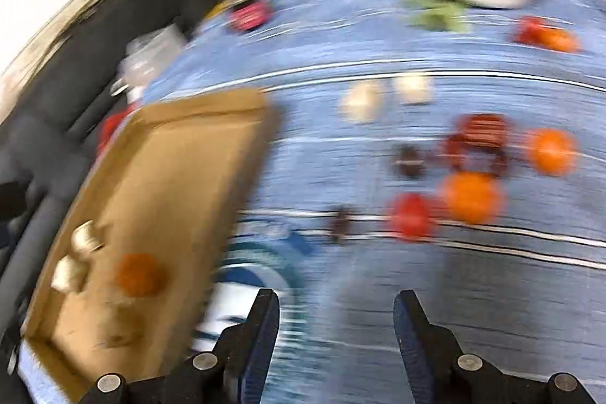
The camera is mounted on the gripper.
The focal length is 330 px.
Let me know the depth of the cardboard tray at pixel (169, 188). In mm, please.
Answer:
293 mm
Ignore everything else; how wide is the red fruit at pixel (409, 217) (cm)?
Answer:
2.4 cm
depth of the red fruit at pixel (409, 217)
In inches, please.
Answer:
7.4 in
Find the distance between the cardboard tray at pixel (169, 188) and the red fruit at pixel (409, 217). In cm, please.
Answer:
22.9 cm
